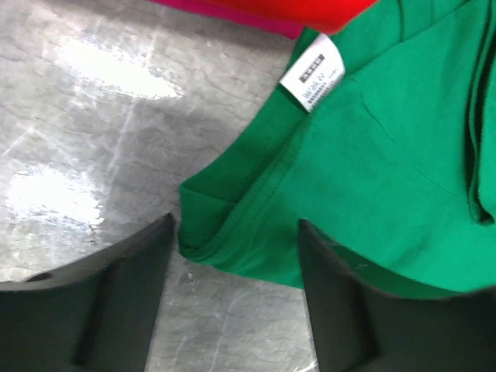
gap fingertips the green cloth at (388, 166): 10.0 cm.
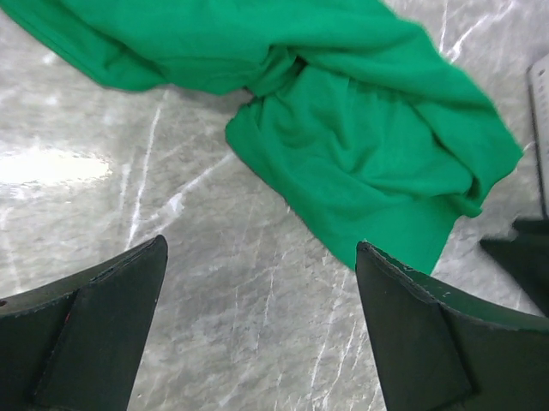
gap fingertips the green cloth at (376, 139): 22.7 cm.
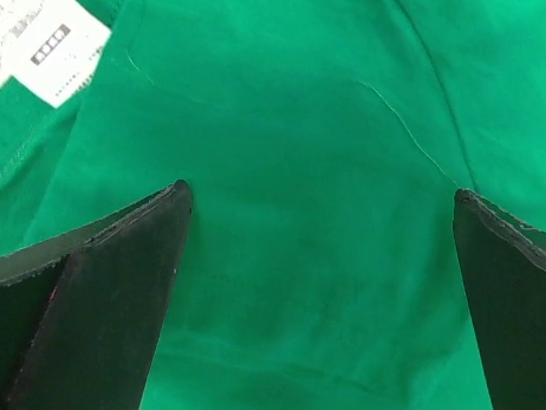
gap fingertips the small white neck label at (52, 57): 9.3 cm.
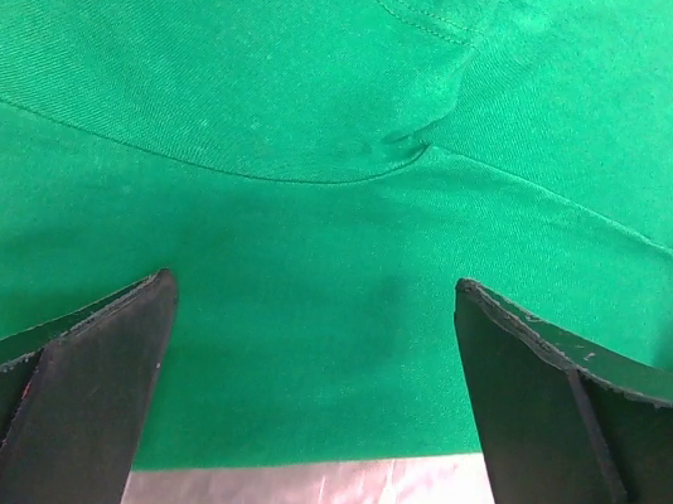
gap fingertips the green cloth at (328, 121): 6.2 cm.
